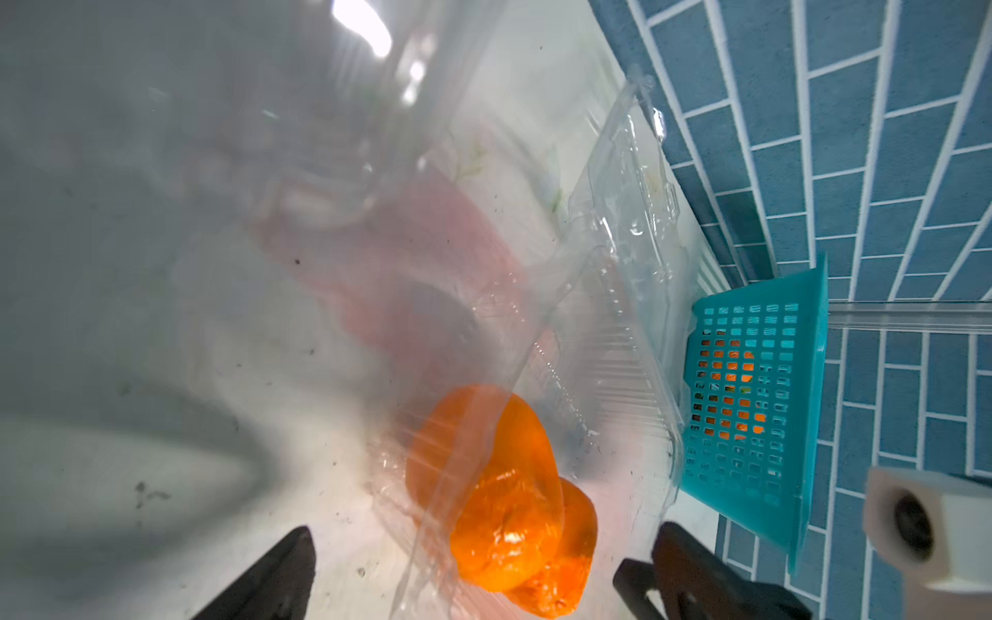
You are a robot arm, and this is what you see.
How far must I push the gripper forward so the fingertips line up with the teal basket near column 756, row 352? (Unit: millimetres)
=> That'd be 226 millimetres.
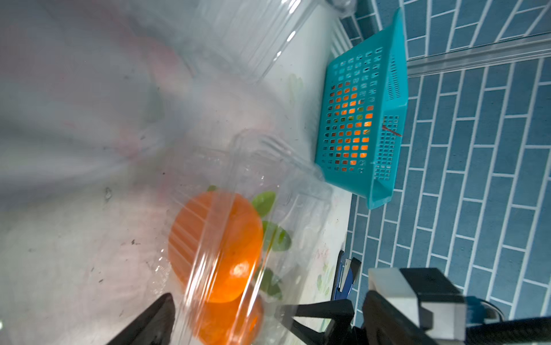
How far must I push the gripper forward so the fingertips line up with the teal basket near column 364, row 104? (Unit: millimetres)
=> That'd be 239 millimetres.
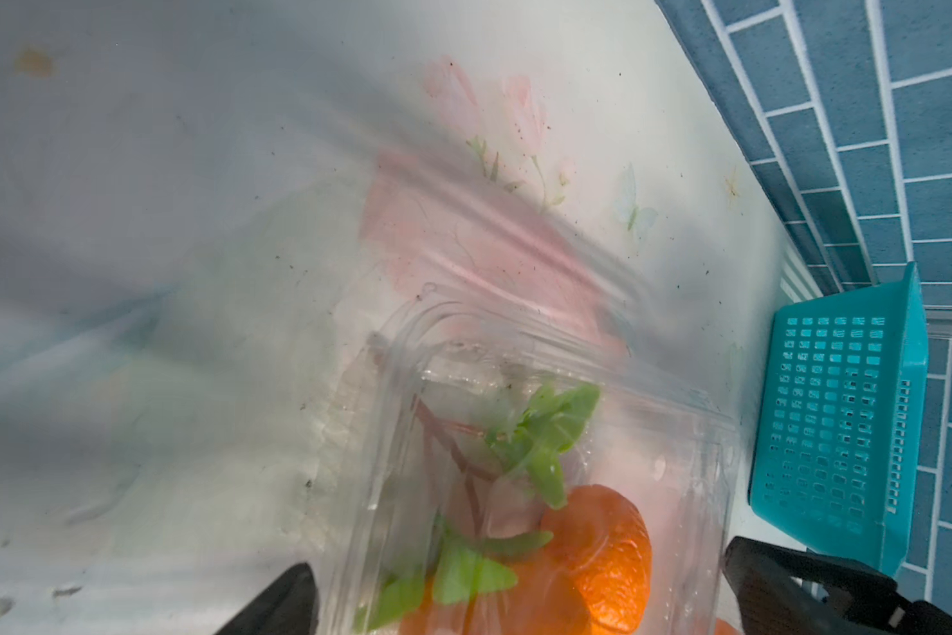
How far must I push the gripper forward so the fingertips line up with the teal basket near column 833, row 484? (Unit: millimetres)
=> That'd be 202 millimetres.
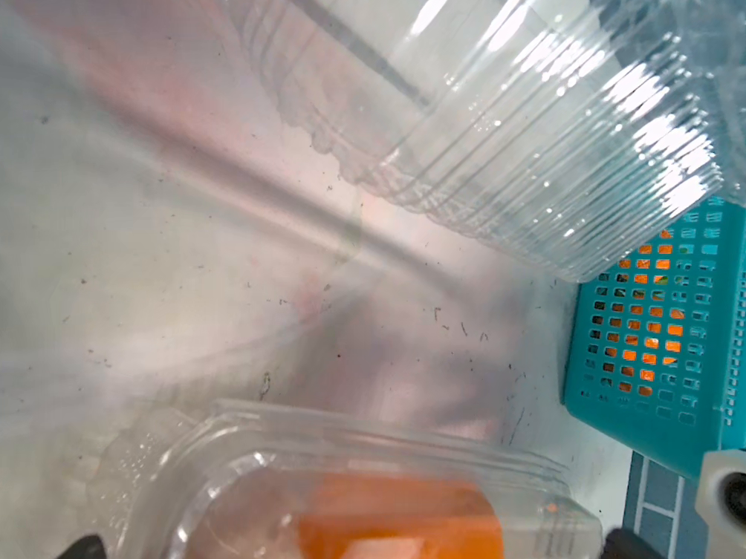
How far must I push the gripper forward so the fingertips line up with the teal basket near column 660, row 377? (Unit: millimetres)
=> That'd be 205 millimetres.
